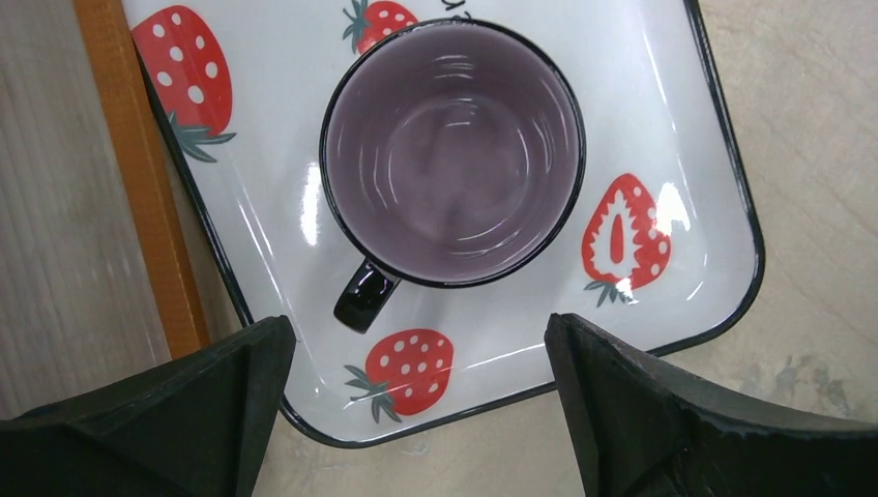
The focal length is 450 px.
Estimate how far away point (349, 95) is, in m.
0.150
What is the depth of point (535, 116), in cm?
16.1
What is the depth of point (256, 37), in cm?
22.9
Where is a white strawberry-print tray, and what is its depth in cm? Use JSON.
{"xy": [650, 263], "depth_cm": 23.4}
